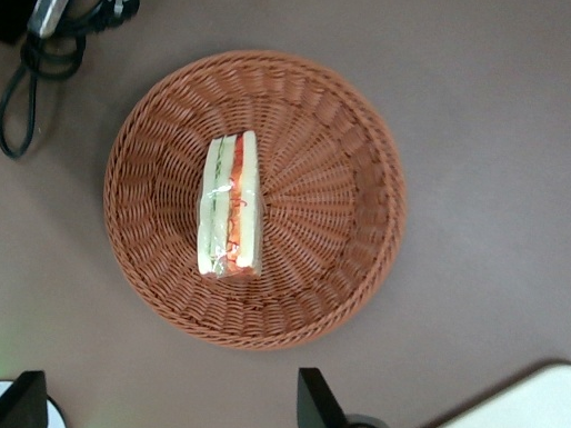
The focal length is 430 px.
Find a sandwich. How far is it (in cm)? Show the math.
Pixel: (231, 203)
Endpoints: (198, 203), (260, 203)
Size in pixels = 260 - 198 = 62 px
Actual size ≈ 5.6 cm
Depth = focal length × actual size / size in pixels = 430 × 5.6 / 62 = 38.8 cm
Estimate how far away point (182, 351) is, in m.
0.523
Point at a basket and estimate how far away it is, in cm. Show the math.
Pixel: (336, 171)
Endpoints: (147, 93), (360, 306)
Size in pixels = √((360 - 147)² + (306 - 93)²) = 301 px
Actual size ≈ 28.9 cm
Depth = focal length × actual size / size in pixels = 430 × 28.9 / 301 = 41.3 cm
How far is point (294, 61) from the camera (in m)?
0.385
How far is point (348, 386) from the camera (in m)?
0.499
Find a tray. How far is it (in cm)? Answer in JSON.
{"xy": [523, 426], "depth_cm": 47.4}
